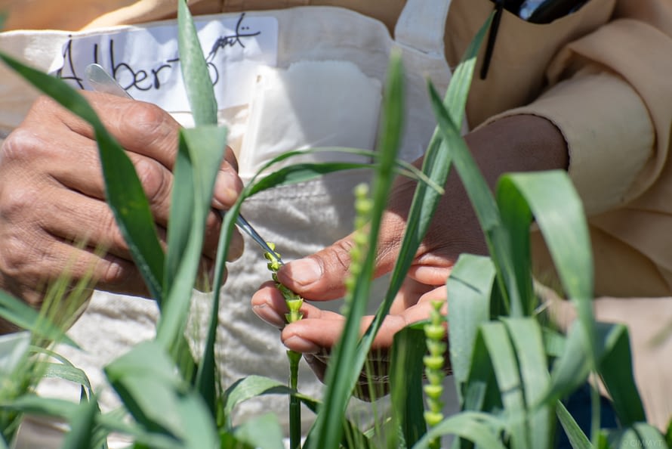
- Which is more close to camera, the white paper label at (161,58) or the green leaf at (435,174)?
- The nearer one is the green leaf.
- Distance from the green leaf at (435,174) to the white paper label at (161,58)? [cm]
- Roughly 35.2 centimetres.
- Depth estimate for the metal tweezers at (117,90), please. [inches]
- 20.7 inches, roughly.
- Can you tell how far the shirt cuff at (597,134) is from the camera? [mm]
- Close to 693 millimetres.
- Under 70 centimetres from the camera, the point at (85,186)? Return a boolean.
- True
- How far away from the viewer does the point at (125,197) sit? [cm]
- 34.6 centimetres or so.
